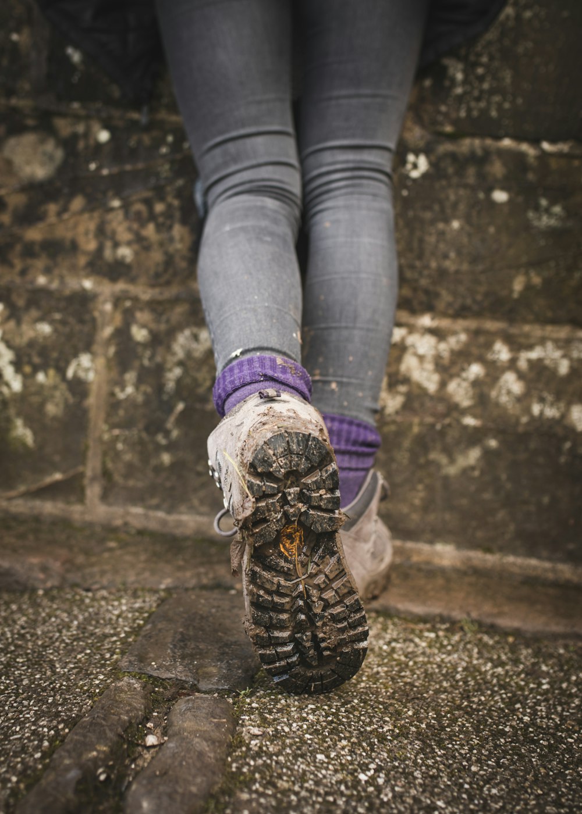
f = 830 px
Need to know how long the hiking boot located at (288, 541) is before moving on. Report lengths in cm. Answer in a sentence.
Judging from the image, the hiking boot located at (288, 541) is about 26.2cm long.

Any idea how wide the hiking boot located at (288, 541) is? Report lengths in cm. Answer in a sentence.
Edge to edge, the hiking boot located at (288, 541) spans 9.2cm.

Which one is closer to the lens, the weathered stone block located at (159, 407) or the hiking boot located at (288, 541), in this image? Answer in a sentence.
In the comparison between the weathered stone block located at (159, 407) and the hiking boot located at (288, 541), the closer to the camera is the hiking boot.

